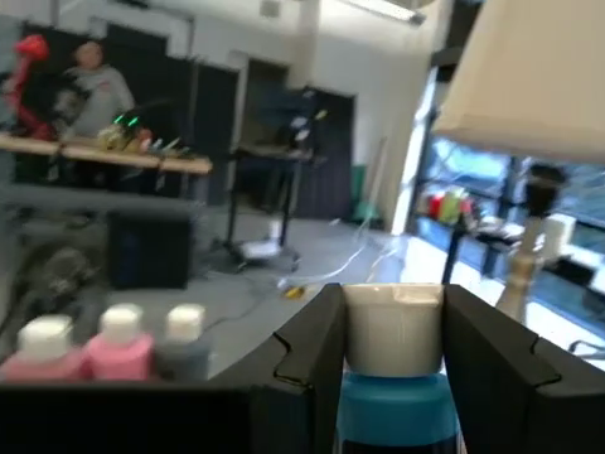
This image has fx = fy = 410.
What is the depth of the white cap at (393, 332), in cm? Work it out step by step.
True span ≈ 2.1 cm
Endpoints: (393, 284), (393, 376)
Span in the image = 376 - 284 = 92 px
Distance from the camera = focal length · true span / span in the image = 410 · 2.1 / 92 = 9.4 cm
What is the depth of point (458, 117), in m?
0.383
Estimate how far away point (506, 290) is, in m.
0.465
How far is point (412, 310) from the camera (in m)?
0.098
